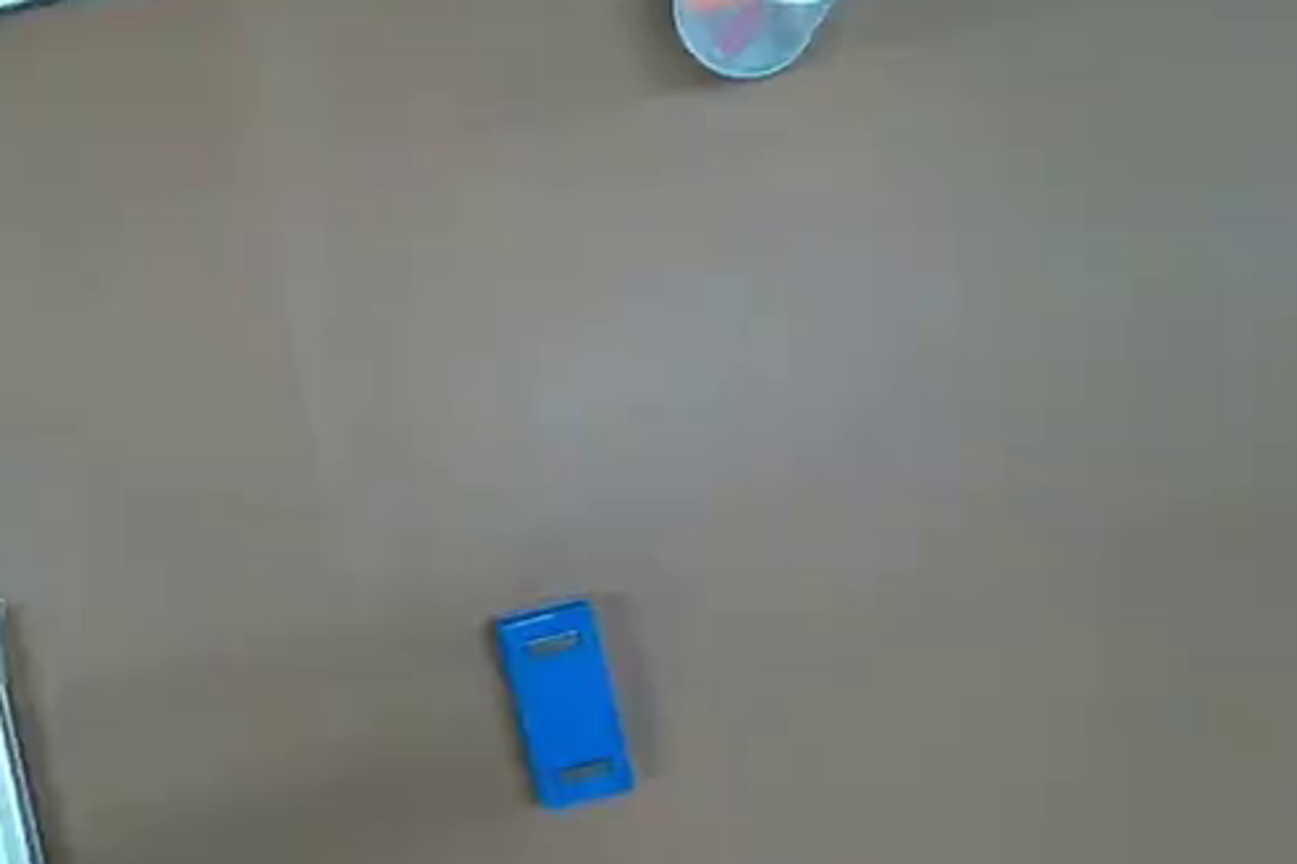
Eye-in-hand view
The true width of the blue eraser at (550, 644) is 53 millimeters.
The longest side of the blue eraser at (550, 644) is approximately 108 millimeters.
